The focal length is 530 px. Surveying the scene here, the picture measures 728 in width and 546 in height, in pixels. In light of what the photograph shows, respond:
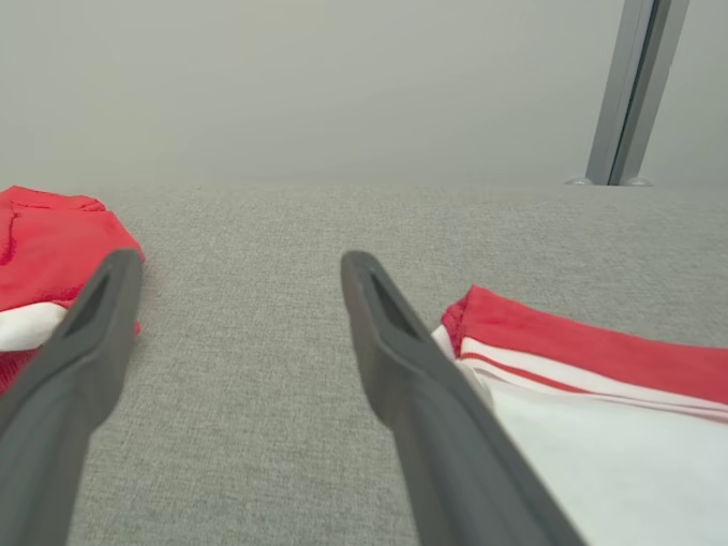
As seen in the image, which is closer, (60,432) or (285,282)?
(60,432)

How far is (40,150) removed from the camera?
0.747m

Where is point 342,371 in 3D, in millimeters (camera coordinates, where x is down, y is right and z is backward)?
(46, -11, -250)

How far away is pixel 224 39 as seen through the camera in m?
0.642

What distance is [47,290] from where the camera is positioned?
0.730 feet

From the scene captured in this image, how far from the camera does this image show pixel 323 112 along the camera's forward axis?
695mm

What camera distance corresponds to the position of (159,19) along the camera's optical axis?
2.063ft

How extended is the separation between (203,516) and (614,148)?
69.1 centimetres

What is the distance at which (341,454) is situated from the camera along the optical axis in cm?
21.5

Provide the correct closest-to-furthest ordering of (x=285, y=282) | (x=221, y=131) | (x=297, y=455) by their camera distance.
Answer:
(x=297, y=455), (x=285, y=282), (x=221, y=131)

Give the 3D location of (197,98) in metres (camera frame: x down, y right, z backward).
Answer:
(-0.245, -0.230, -0.690)

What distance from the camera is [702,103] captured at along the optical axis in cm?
68.0

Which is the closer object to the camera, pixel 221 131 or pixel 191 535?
pixel 191 535

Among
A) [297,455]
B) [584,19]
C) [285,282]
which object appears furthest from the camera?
[584,19]

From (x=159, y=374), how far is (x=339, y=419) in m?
0.089

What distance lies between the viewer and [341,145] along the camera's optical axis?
0.722 m

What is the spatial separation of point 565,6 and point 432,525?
0.676 meters

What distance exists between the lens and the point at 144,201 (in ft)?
1.331

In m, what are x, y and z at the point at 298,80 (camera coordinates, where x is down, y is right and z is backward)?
(-0.253, -0.084, -0.672)

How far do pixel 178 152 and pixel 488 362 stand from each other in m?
0.639

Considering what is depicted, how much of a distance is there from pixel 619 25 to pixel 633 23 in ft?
0.049

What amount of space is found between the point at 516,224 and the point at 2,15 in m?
0.733
